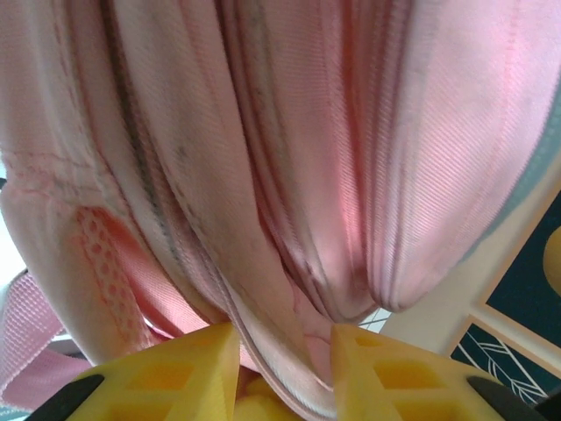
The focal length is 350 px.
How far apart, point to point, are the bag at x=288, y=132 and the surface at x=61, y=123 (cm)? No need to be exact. 5
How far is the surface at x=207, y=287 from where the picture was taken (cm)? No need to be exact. 8
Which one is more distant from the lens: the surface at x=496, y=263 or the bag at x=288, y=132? surface at x=496, y=263
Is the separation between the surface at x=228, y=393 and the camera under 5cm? no
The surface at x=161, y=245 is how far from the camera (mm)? 76
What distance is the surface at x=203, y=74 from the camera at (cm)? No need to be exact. 6
